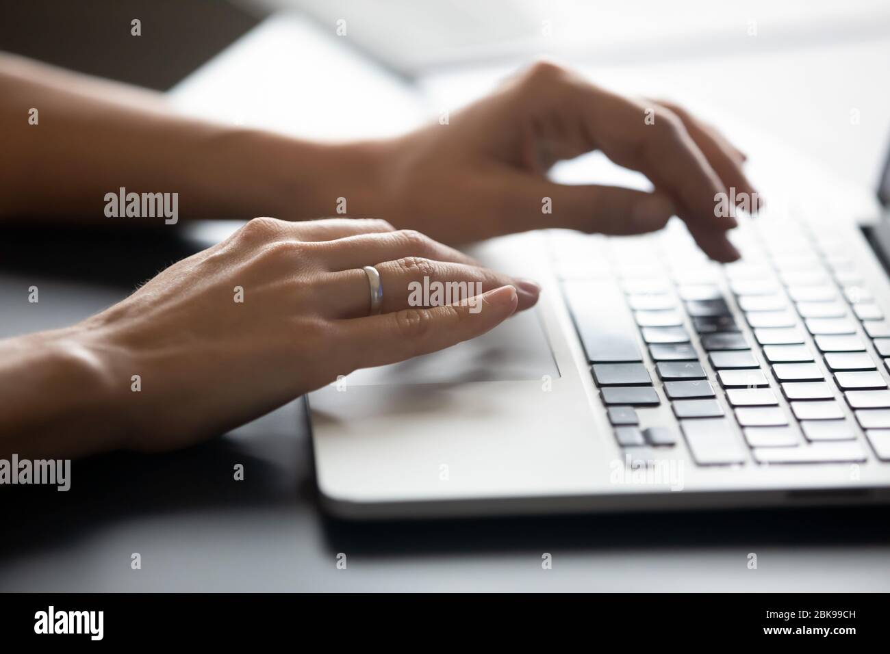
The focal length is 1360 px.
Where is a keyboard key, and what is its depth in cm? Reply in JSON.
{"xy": [812, 453], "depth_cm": 45.6}
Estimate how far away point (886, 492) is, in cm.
44.8
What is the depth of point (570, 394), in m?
0.481
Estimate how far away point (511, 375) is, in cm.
49.5
